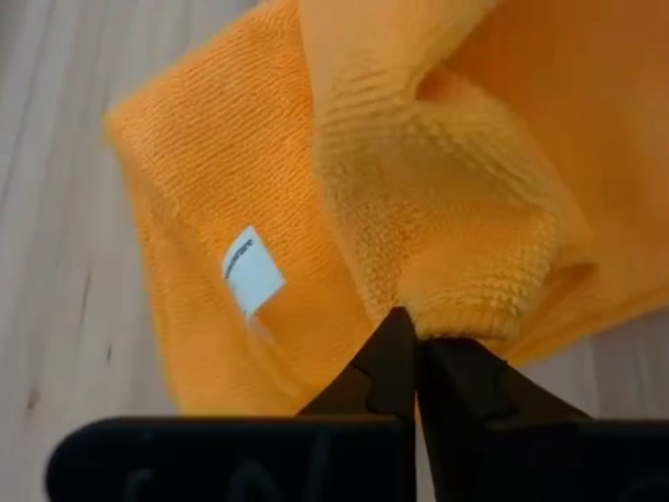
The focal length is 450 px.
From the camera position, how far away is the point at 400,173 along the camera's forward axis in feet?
0.33

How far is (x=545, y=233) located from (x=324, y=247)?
0.07 metres

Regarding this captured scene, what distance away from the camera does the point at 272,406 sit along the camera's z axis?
13.6 centimetres

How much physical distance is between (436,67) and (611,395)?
0.342 ft

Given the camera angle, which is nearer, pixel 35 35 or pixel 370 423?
pixel 370 423

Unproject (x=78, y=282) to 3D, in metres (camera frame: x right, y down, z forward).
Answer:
(-0.091, 0.011, 0.170)

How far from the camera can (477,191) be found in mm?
96

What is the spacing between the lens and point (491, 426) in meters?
0.06

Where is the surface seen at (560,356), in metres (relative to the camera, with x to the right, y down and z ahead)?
(0.068, 0.032, 0.129)

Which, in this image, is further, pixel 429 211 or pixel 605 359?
pixel 605 359

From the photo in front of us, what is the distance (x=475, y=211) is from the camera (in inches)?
3.85

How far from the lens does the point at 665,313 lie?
126 mm

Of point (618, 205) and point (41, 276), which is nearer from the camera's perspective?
point (618, 205)

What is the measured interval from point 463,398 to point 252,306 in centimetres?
8.2

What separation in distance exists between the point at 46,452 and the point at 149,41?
16.1 centimetres

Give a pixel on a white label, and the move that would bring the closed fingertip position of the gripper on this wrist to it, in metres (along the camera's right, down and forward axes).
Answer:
(251, 272), offset (-0.045, -0.014, 0.029)

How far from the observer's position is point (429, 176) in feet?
0.33

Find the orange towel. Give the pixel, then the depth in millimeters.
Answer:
[467,314], 85 millimeters

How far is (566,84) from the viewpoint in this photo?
134 millimetres
